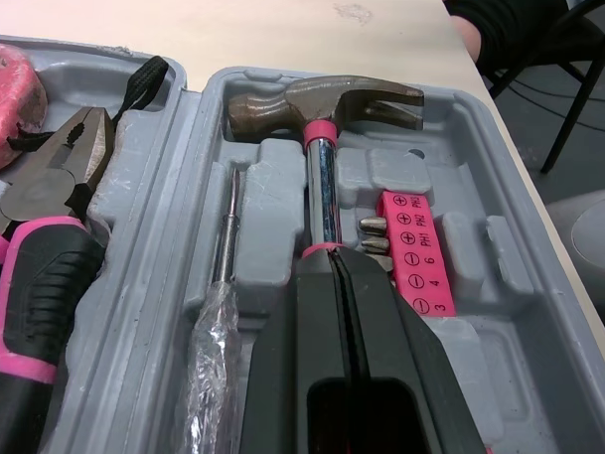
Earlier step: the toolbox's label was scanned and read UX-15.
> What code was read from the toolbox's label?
UX-15
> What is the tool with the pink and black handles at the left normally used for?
Gripping, bending or cutting wire
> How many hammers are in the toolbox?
There is one hammer.
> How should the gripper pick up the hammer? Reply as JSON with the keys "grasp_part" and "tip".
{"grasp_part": "shaft", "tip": "Grip firmly, since the heavy head can make it swing or tilt when lifted."}
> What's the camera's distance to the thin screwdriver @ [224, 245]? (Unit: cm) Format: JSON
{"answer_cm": 11.2}
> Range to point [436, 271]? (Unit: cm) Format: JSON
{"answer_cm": 11.5}
